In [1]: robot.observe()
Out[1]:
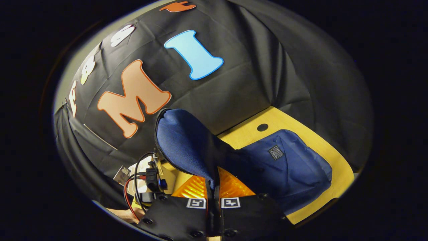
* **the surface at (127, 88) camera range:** 352 millimeters
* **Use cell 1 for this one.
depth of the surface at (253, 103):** 512 millimeters
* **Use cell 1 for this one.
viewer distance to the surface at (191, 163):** 97 millimeters
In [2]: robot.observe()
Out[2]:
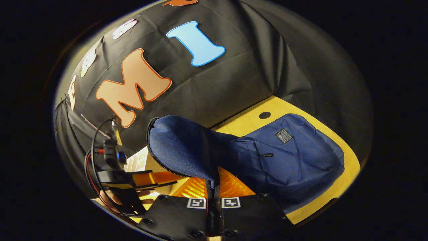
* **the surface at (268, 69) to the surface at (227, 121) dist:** 386 millimeters
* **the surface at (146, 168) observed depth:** 333 millimeters
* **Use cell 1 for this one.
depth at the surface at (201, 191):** 78 millimeters
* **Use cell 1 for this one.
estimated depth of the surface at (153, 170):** 237 millimeters
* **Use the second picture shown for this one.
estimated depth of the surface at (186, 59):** 368 millimeters
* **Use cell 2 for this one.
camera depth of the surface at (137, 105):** 412 millimeters
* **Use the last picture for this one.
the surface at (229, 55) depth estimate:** 376 millimeters
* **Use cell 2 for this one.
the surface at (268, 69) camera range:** 418 millimeters
